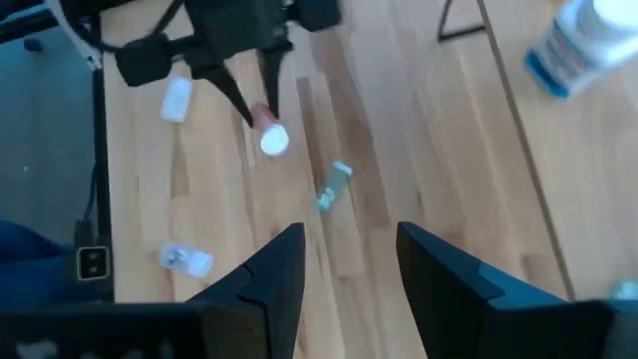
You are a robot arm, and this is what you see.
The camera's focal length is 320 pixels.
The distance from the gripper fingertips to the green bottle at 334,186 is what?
The gap is 31.6 centimetres.
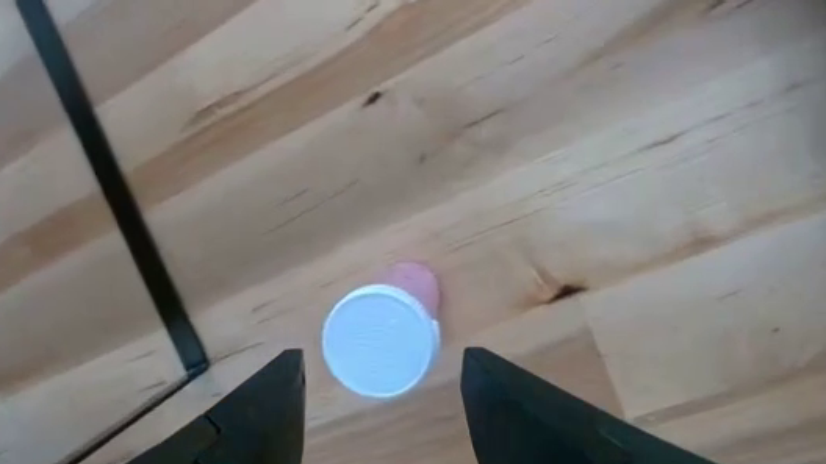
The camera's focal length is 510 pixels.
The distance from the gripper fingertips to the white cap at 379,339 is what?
The gap is 1.3 centimetres.
